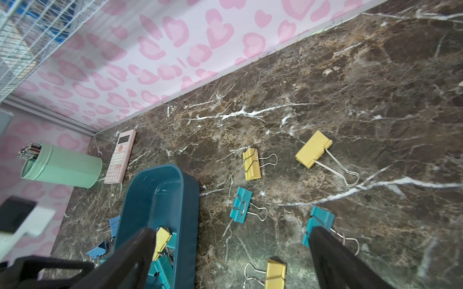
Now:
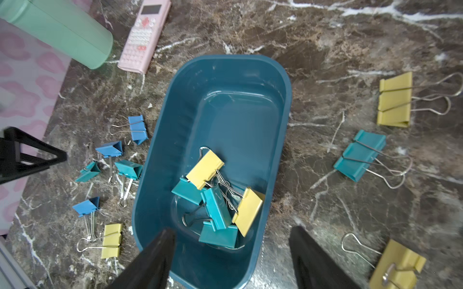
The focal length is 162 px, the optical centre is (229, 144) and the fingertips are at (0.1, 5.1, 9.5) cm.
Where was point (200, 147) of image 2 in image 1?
[156, 228]
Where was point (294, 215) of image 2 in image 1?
[216, 261]
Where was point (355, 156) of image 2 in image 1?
[239, 207]
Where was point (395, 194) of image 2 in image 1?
[265, 224]
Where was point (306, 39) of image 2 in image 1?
[207, 137]
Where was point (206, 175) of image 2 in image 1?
[159, 248]
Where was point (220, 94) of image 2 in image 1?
[167, 183]
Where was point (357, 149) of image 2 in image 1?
[238, 201]
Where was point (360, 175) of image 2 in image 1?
[242, 217]
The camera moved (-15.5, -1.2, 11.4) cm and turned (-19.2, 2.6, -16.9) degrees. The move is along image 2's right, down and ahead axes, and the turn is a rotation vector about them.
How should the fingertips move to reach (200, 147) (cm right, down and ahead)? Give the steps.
Same point in image 1: (156, 228)
Lens distortion: small
With the camera's turn undone = (156, 228) rotated by (19.2, -2.6, 16.9) degrees = (141, 146)
Disparity in x = 141 − 200 = -59 px
Pixels from centre = 141 − 229 = -88 px
Depth = (focal length × move right − pixels from centre × move ahead) ÷ disparity = (162 × (-15.5) − (-88) × 11.4) ÷ (-59) = (-2511 − (-1003.2)) ÷ (-59) = -1507.8 ÷ (-59) = 25.6 cm
Right of the camera ≈ -4.5 cm
Down from the camera ≈ 0.3 cm
From the fingertips = (right, down, depth) − fingertips = (-4.5, 0.3, 25.6) − (0.1, 5.1, 9.5) = (-4.6, -4.8, 16.1) cm
Between the fingers? no
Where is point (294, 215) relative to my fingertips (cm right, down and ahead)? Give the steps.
Same point in image 1: (216, 261)
Lens distortion: small
With the camera's turn undone = (216, 261) rotated by (19.2, -2.6, 16.9) degrees = (190, 186)
Disparity in x = 190 − 294 = -104 px
Pixels from centre = 190 − 229 = -39 px
Depth = (focal length × move right − pixels from centre × move ahead) ÷ disparity = (162 × (-15.5) − (-39) × 11.4) ÷ (-104) = (-2511 − (-444.6)) ÷ (-104) = -2066.4 ÷ (-104) = 19.9 cm
Right of the camera ≈ 7.9 cm
Down from the camera ≈ 8.0 cm
From the fingertips = (right, down, depth) − fingertips = (7.9, 8.0, 19.9) − (0.1, 5.1, 9.5) = (7.8, 2.9, 10.4) cm
Between the fingers? no
